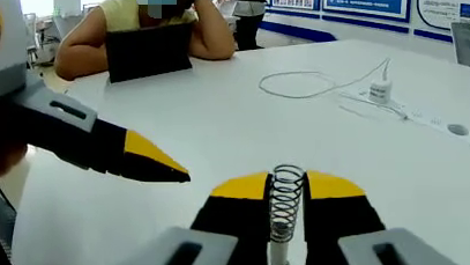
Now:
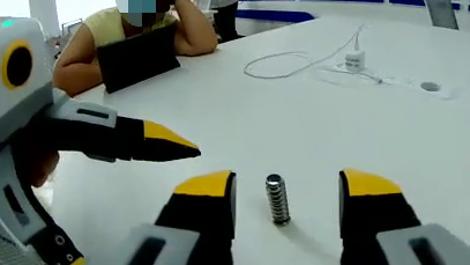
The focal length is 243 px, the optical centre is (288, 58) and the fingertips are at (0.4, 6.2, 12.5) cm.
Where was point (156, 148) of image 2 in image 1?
[137, 166]
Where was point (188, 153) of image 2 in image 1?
[175, 177]
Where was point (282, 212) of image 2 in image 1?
[280, 260]
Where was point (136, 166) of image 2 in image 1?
[115, 180]
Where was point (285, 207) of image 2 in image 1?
[286, 258]
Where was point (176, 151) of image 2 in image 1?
[160, 172]
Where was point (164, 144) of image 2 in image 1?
[147, 162]
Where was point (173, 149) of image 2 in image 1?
[157, 170]
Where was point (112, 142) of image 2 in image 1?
[86, 149]
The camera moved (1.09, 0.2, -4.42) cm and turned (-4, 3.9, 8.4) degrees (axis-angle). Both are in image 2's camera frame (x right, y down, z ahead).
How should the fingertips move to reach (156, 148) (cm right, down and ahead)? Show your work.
In image 1: (137, 166)
Lens distortion: too large to triangulate
Estimated depth ≈ 15.0 cm
Right of the camera ≈ -9.7 cm
Down from the camera ≈ 6.6 cm
From the fingertips = (right, down, depth) − fingertips = (-9.7, 6.6, 15.0) − (0.4, 6.2, 12.5) = (-10.1, 0.4, 2.5) cm
Is that point where the fingertips would close? no
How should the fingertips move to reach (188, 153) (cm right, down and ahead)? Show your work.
In image 1: (175, 177)
Lens distortion: too large to triangulate
Estimated depth ≈ 16.5 cm
Right of the camera ≈ -7.6 cm
Down from the camera ≈ 7.3 cm
From the fingertips = (right, down, depth) − fingertips = (-7.6, 7.3, 16.5) − (0.4, 6.2, 12.5) = (-8.0, 1.1, 4.0) cm
Is that point where the fingertips would close? no
